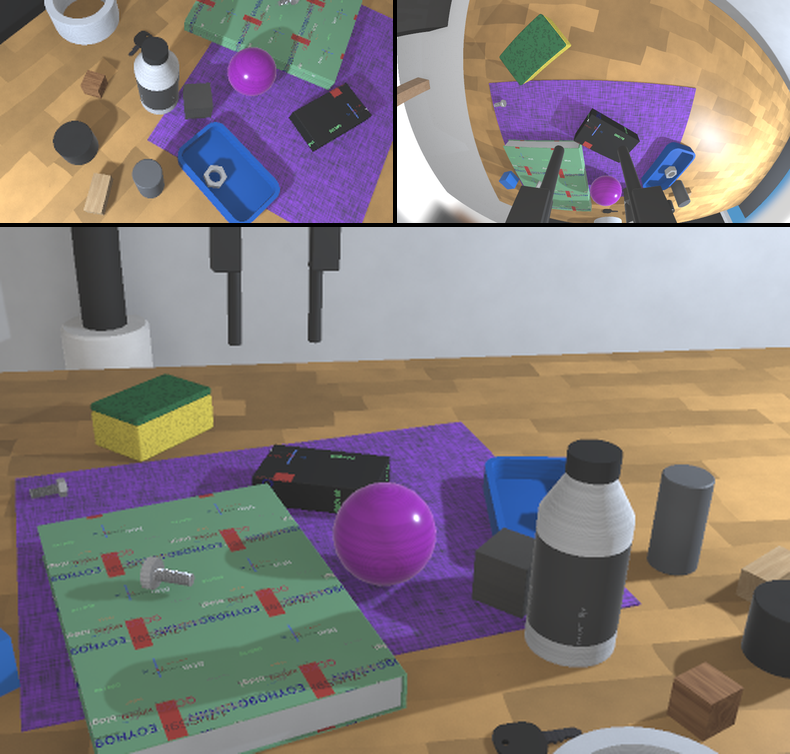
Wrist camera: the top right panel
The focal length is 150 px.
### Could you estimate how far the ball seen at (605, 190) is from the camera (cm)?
24.5 centimetres

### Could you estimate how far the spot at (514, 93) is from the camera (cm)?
22.8 centimetres

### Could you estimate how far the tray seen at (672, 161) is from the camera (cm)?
27.3 centimetres

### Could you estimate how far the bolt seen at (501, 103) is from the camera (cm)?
22.4 centimetres

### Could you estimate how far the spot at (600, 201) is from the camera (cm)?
24.3 centimetres

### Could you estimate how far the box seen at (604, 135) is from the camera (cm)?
22.6 centimetres

